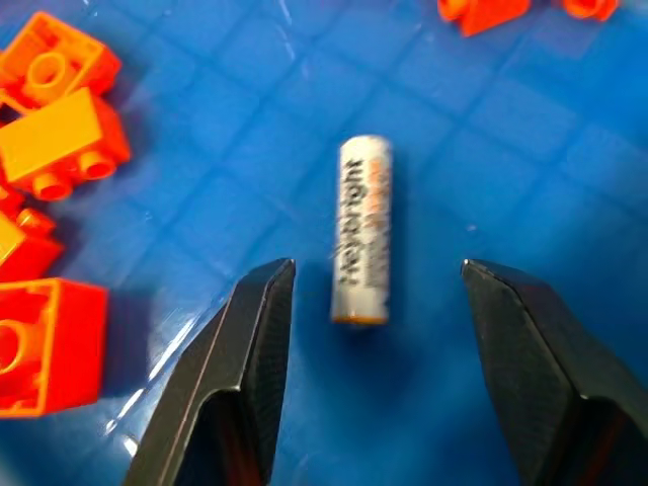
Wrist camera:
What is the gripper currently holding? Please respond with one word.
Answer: Nothing
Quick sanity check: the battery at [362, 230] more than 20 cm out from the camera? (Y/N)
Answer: N.
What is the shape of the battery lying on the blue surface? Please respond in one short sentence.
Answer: The battery is cylindrical.
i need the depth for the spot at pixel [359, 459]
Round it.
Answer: About 10 cm from the camera.
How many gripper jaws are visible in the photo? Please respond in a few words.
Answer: Two jaws
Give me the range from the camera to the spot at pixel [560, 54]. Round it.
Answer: 13 cm or so.
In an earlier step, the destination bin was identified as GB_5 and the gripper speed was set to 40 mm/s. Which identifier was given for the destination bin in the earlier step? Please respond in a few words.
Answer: Bin GB_5
